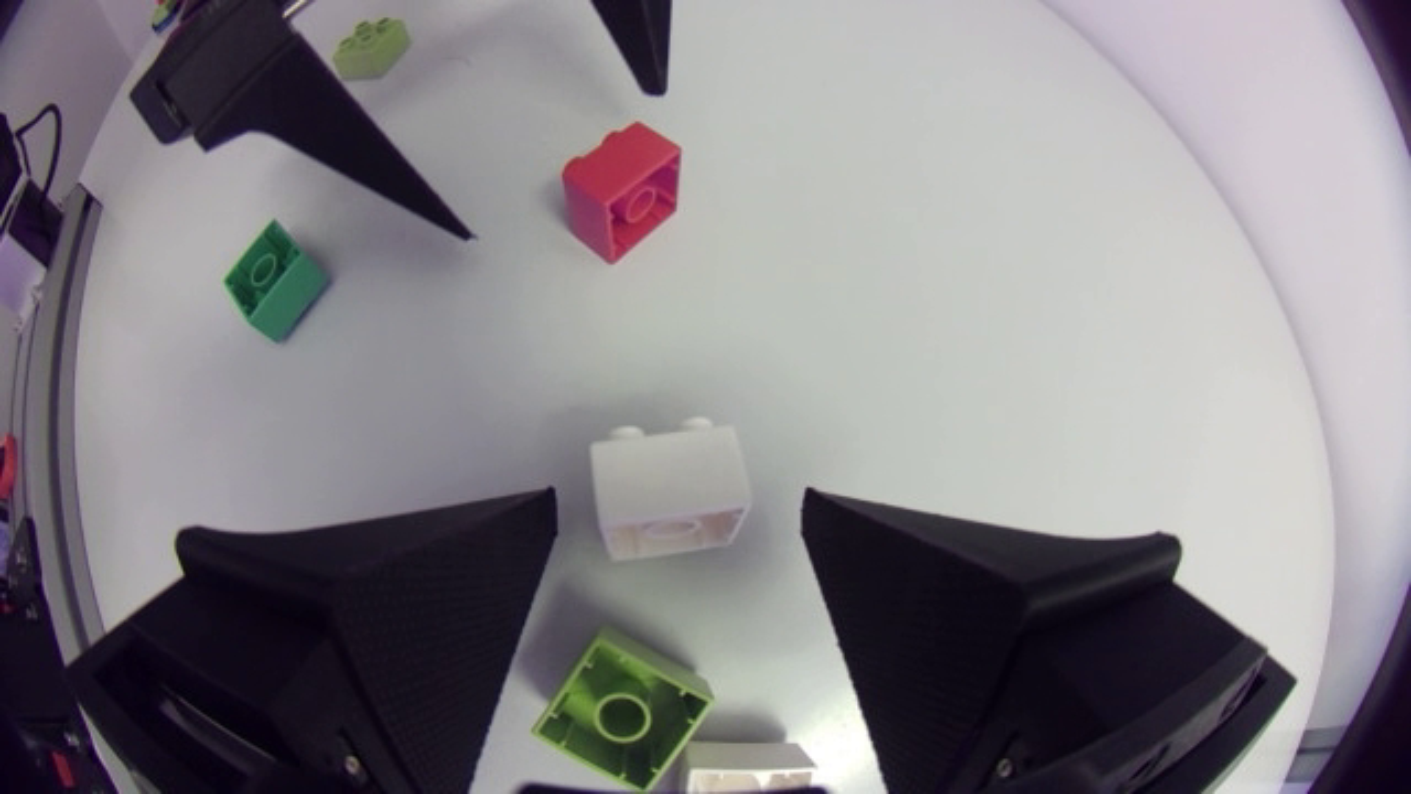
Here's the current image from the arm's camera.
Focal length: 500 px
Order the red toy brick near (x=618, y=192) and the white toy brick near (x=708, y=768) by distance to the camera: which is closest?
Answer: the white toy brick
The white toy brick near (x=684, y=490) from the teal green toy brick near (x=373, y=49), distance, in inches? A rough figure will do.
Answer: 10 in
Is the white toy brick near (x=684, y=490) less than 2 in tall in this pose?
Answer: yes
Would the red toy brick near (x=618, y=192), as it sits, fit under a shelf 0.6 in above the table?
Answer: no
